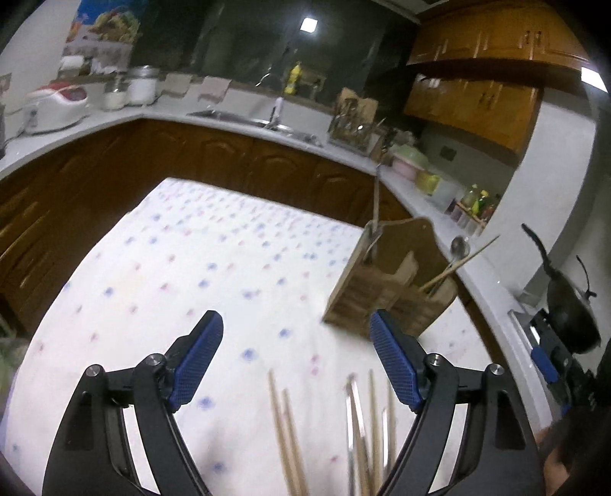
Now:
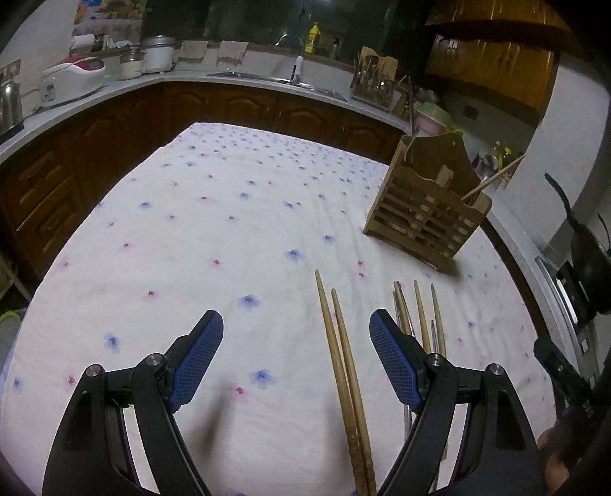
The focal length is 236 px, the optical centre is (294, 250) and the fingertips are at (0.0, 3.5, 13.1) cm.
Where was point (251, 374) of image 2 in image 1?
[209, 464]
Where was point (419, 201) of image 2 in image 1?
[379, 296]
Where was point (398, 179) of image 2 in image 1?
[358, 278]
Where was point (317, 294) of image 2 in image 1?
[268, 395]
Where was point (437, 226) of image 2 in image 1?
[397, 317]
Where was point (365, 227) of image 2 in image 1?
[323, 317]
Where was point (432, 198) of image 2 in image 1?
[392, 293]
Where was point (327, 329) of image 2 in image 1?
[276, 428]
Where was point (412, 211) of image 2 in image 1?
[372, 304]
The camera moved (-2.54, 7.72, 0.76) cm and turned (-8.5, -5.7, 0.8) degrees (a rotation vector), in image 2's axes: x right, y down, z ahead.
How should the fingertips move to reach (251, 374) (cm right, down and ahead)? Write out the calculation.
In image 1: (209, 464)
Lens distortion: too large to triangulate
Estimated depth ≈ 16.1 cm
Right of the camera ≈ -3.3 cm
Down from the camera ≈ 9.5 cm
From the fingertips = (right, down, depth) - fingertips = (-3.3, 9.5, 16.1) - (0.0, 3.5, 13.1) = (-3.3, 6.0, 3.0) cm
Between the fingers? no
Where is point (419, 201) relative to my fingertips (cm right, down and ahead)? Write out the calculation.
In image 1: (379, 296)
Lens distortion: too large to triangulate
Estimated depth ≈ 26.6 cm
Right of the camera ≈ 15.9 cm
Down from the camera ≈ -6.3 cm
From the fingertips = (right, down, depth) - fingertips = (15.9, -6.3, 26.6) - (0.0, 3.5, 13.1) = (15.9, -9.8, 13.5) cm
Between the fingers? no
